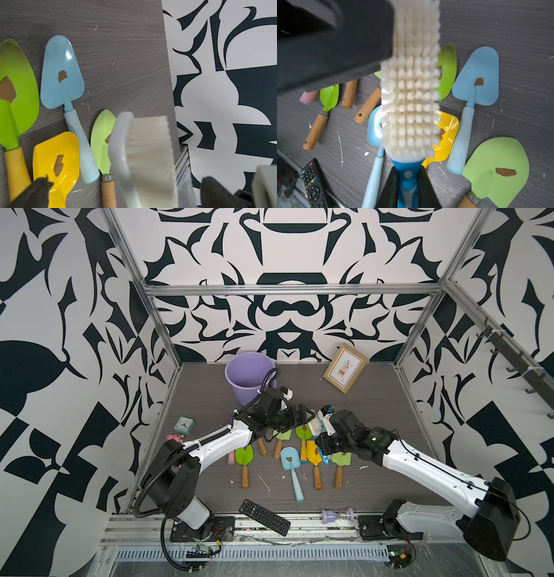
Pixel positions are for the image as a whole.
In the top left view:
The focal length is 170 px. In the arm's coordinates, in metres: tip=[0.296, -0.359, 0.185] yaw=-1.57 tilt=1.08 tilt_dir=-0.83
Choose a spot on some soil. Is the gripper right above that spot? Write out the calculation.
Soil: pixel (6, 89)
Where the gripper would land: (3, 156)
Offset right in the image ≈ -0.004 m
Offset up in the image ≈ 0.065 m
Image right, in the arm's axes = (cos(yaw), sin(yaw)) = (cos(-1.57), sin(-1.57)) = (0.001, -1.000)
Image up, in the arm's axes = (-sin(yaw), cos(yaw)) = (1.000, 0.001)
Move = offset right · image right + offset up · image up = -0.004 · (0.001, -1.000) + 0.065 · (1.000, 0.001) = (0.065, 0.004) m
Target = tip + move = (0.296, -0.359) + (0.065, 0.004) = (0.361, -0.355) m
Length of the move = √(0.065² + 0.004²) = 0.065 m
Lined up (within 0.02 m)? 0.065 ≥ 0.02, so no
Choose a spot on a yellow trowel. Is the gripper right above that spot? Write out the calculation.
Yellow trowel: pixel (67, 147)
Where the gripper would land: (3, 156)
Offset right in the image ≈ 0.075 m
Offset up in the image ≈ 0.001 m
Image right, in the arm's axes = (cos(yaw), sin(yaw)) = (cos(-1.57), sin(-1.57)) = (0.001, -1.000)
Image up, in the arm's axes = (-sin(yaw), cos(yaw)) = (1.000, 0.001)
Move = offset right · image right + offset up · image up = 0.075 · (0.001, -1.000) + 0.001 · (1.000, 0.001) = (0.001, -0.075) m
Target = tip + move = (0.296, -0.359) + (0.001, -0.075) = (0.297, -0.434) m
Length of the move = √(0.001² + (-0.075)²) = 0.075 m
Lined up (within 0.02 m)? 0.075 ≥ 0.02, so no
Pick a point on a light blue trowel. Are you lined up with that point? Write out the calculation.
Light blue trowel: pixel (61, 60)
Where the gripper would land: (3, 156)
Offset right in the image ≈ 0.055 m
Offset up in the image ≈ 0.111 m
Image right, in the arm's axes = (cos(yaw), sin(yaw)) = (cos(-1.57), sin(-1.57)) = (0.001, -1.000)
Image up, in the arm's axes = (-sin(yaw), cos(yaw)) = (1.000, 0.001)
Move = offset right · image right + offset up · image up = 0.055 · (0.001, -1.000) + 0.111 · (1.000, 0.001) = (0.111, -0.055) m
Target = tip + move = (0.296, -0.359) + (0.111, -0.055) = (0.407, -0.414) m
Length of the move = √(0.111² + (-0.055)²) = 0.124 m
Lined up (within 0.02 m)? 0.124 ≥ 0.02, so no
